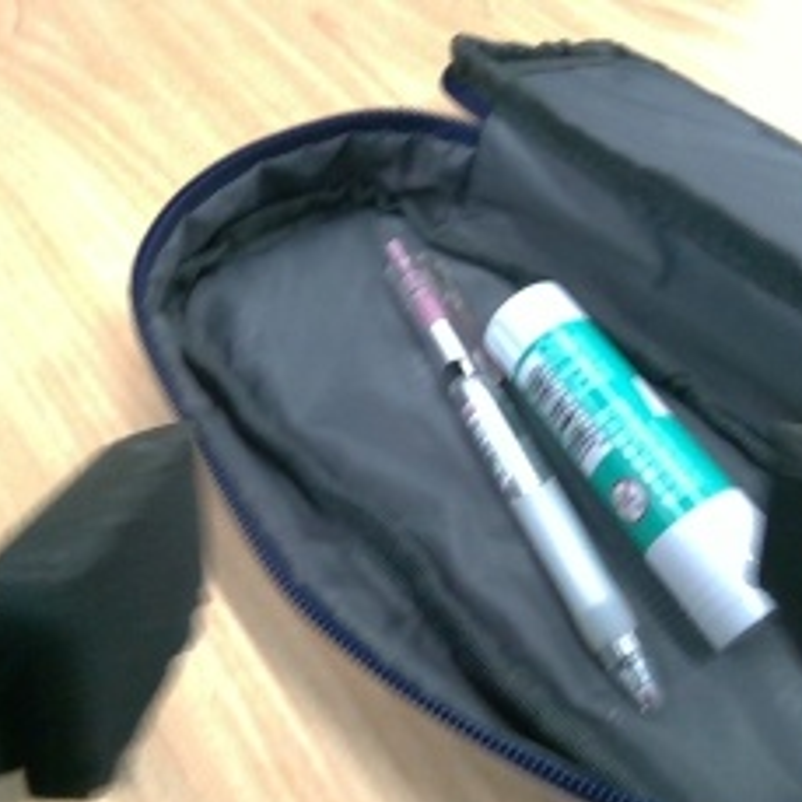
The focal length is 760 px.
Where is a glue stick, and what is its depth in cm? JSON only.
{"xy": [632, 460], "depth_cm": 17.1}
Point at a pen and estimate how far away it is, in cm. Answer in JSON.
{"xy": [520, 474], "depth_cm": 18.5}
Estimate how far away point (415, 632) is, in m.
0.167
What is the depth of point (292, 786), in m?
0.163
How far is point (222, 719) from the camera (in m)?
0.171
